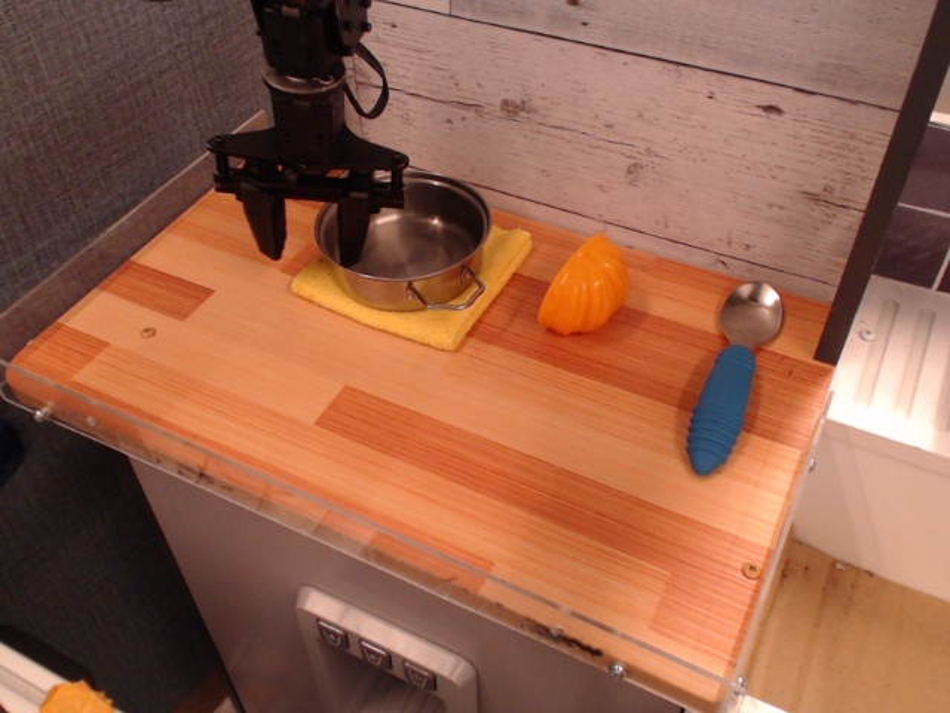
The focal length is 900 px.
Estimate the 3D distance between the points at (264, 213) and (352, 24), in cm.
11.2
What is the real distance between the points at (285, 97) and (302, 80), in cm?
1.1
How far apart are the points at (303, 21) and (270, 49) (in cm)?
2.4
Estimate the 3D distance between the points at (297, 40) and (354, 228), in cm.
10.5
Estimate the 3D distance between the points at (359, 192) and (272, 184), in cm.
4.8
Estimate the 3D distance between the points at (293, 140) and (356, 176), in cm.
4.0
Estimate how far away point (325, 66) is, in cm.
42.1
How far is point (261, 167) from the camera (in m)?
0.471
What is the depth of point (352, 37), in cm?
42.4
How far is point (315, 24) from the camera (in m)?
0.404
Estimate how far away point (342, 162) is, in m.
0.461
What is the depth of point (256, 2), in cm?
40.8
